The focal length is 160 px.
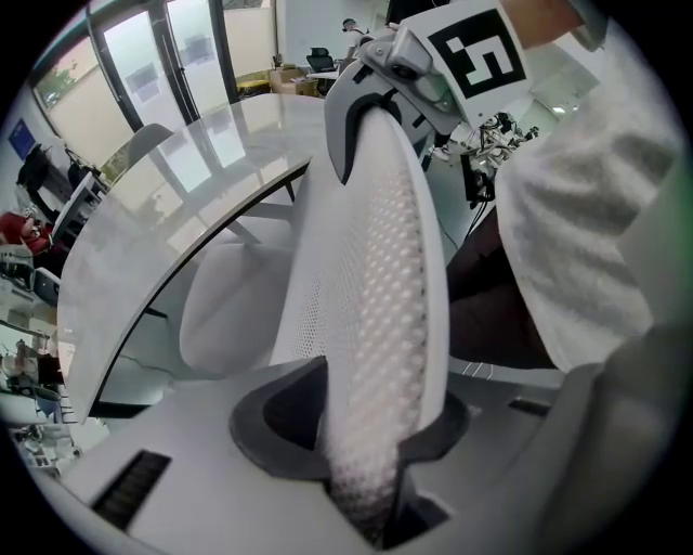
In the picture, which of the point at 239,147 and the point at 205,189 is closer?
the point at 205,189

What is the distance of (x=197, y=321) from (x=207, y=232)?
437 millimetres

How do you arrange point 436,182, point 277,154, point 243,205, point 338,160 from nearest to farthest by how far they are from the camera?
point 338,160 < point 243,205 < point 277,154 < point 436,182

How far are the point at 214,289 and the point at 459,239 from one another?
157.9cm

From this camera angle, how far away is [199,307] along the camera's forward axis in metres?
0.439

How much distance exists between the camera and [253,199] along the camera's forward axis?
22.2cm

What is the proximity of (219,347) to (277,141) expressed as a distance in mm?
584

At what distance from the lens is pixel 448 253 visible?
1.112 m

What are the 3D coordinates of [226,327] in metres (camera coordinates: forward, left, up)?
(0.434, 0.372, -0.156)

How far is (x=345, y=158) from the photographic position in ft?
0.361

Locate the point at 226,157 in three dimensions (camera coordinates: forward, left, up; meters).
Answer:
(0.249, 0.248, 0.250)

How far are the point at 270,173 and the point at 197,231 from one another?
5.73 inches

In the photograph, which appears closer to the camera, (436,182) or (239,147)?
(239,147)

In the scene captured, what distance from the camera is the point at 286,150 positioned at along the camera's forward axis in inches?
10.31

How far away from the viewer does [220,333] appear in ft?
1.396

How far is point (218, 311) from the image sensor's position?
0.444m

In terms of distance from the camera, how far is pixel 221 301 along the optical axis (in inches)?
17.92

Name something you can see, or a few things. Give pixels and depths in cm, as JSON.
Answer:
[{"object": "seat", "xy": [222, 314], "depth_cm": 44.3}]
